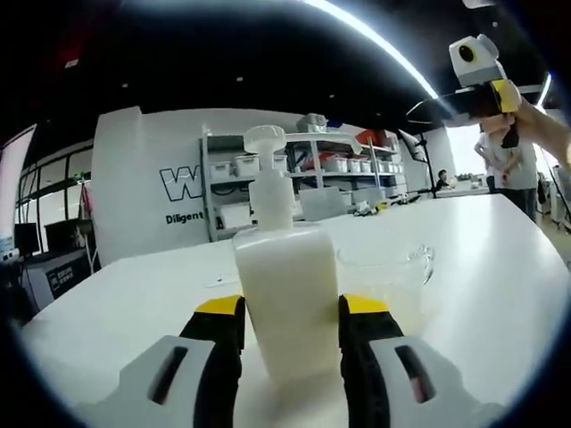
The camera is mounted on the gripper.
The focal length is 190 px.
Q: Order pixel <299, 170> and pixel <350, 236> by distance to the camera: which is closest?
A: pixel <350, 236>
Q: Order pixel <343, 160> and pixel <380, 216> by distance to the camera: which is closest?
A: pixel <380, 216>
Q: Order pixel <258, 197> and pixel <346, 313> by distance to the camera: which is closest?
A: pixel <346, 313>
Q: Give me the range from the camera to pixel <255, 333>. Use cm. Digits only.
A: 10.5
